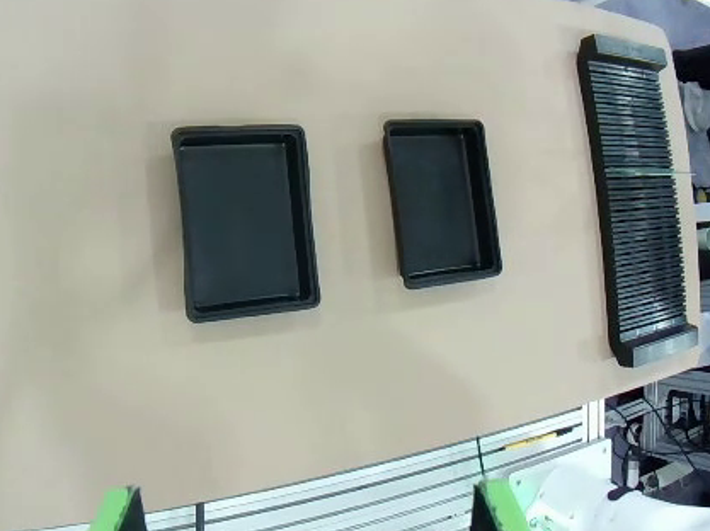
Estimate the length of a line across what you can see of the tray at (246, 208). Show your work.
Actual size ≈ 13.1 cm
Edges: (182, 226), (310, 215)
Size in the image = sqrt((310 - 182)^2 + (226 - 215)^2) = 128 px
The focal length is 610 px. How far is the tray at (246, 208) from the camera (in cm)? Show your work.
Distance = focal length * actual size / size in the image = 610 * 13.1 / 128 = 62.4 cm
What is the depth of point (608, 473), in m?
0.999
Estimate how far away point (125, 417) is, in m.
0.592
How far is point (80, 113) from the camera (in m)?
0.560
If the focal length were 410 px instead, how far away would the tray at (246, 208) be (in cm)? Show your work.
Distance = focal length * actual size / size in the image = 410 * 13.1 / 128 = 42.0 cm
